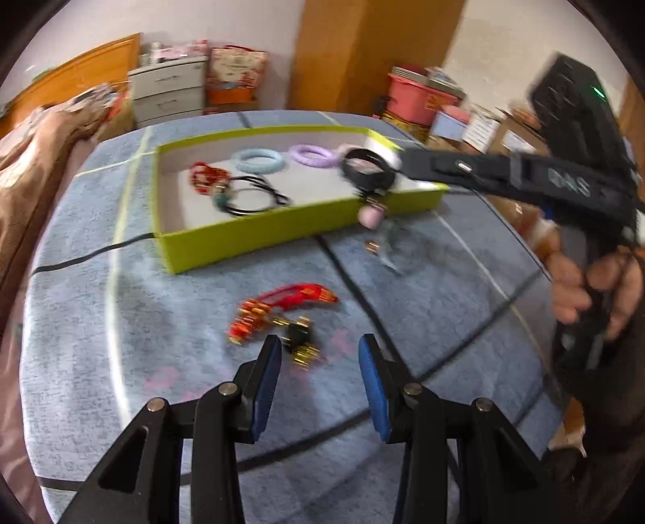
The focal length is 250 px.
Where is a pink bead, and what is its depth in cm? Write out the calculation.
Location: (370, 215)
Opposite edges: (358, 216), (384, 218)
Apparent size = sqrt((384 - 358)^2 + (218 - 216)^2) = 26 px
Actual size ≈ 1.8 cm
Depth = focal length * actual size / apparent size = 250 * 1.8 / 26 = 17.3 cm
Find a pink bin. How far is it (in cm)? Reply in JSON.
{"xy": [415, 102], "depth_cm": 84.0}
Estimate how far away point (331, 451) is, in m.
0.10
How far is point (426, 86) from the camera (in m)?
0.75
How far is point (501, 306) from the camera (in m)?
0.19
